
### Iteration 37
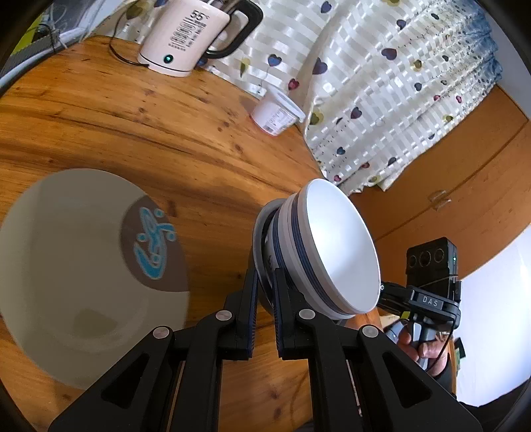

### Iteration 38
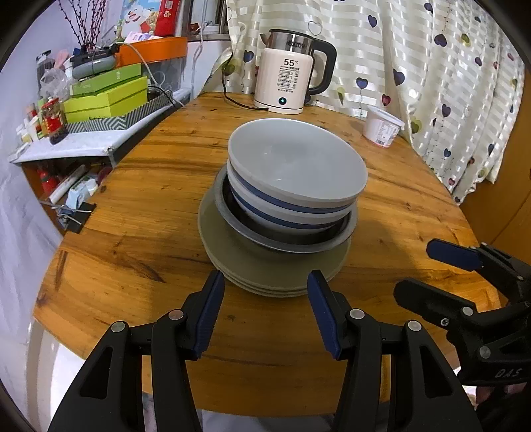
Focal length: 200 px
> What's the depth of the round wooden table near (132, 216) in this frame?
210mm
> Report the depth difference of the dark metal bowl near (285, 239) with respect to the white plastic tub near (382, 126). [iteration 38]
-275mm
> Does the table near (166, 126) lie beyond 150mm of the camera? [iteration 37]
yes
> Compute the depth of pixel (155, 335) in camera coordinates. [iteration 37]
62mm
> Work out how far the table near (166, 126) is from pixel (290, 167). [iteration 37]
283mm
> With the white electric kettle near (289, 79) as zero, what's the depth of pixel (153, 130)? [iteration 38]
-68mm
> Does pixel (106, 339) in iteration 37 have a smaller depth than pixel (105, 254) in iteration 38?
yes
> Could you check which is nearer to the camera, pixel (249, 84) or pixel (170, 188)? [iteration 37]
pixel (170, 188)
